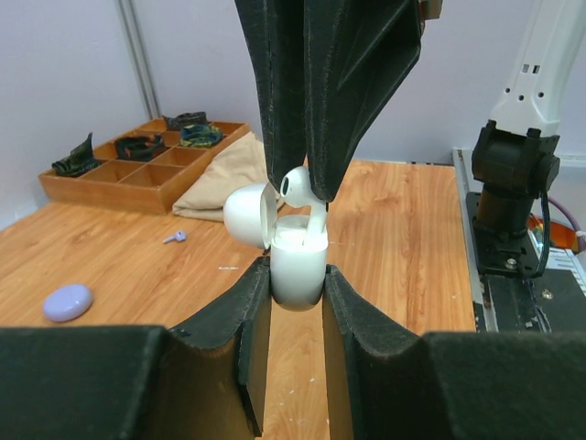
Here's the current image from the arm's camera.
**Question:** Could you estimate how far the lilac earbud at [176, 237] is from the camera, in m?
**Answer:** 0.521 m

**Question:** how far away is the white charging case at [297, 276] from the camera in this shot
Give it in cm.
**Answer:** 12.0 cm

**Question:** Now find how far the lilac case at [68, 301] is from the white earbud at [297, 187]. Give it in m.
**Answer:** 0.393 m

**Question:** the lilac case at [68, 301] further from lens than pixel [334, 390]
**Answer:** yes

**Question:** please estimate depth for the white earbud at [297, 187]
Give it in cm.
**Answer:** 12.4 cm

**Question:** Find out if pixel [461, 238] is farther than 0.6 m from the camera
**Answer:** no

